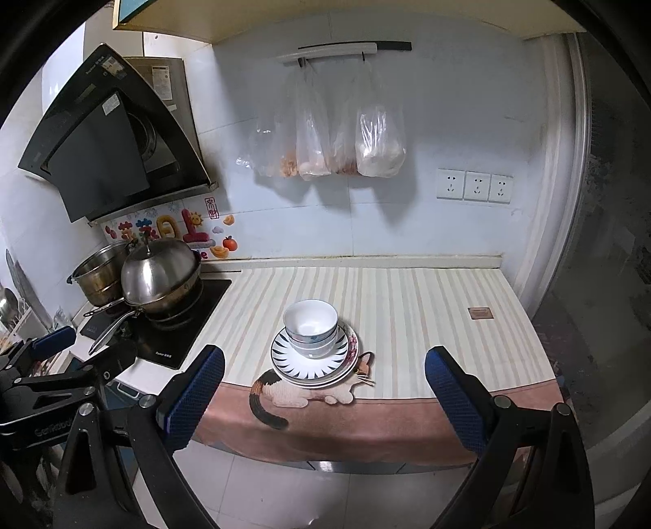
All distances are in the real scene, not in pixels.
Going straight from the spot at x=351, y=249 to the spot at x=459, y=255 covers 39.2 centimetres.
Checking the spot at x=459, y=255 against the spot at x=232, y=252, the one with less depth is the spot at x=459, y=255.
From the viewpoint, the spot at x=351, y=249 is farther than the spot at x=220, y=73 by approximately 33.7 centimetres.
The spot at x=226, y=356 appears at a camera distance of 62.4 centimetres.
